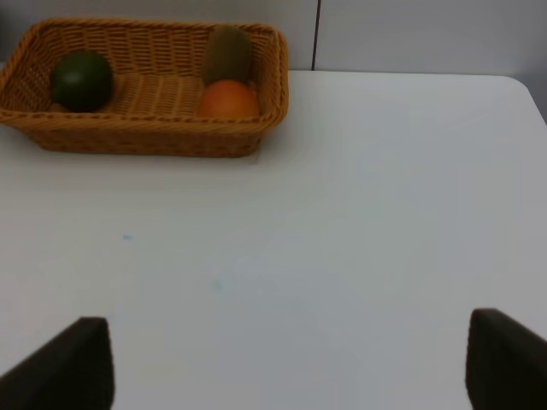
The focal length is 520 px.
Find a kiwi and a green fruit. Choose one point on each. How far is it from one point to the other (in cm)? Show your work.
Kiwi: at (228, 53), depth ≈ 60.0 cm
Green fruit: at (82, 79), depth ≈ 56.8 cm
Offset across the image ≈ 15.9 cm
Depth offset = 60.0 - 56.8 = 3.2 cm
Total distance = √(offset across the image² + depth offset²) = √(15.9² + 3.2²) = 16.2 cm
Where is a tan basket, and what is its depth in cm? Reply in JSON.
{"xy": [149, 119], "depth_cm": 52.0}
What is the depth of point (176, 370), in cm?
39.6
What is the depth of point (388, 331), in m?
0.427
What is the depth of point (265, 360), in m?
0.405
